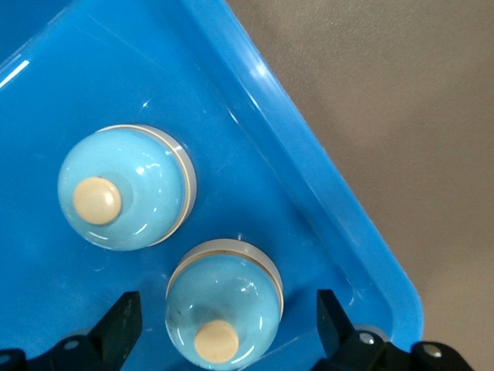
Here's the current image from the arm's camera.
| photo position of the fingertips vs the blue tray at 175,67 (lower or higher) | lower |
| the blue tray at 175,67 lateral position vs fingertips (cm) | 2.6 left |
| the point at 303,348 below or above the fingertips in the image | below |
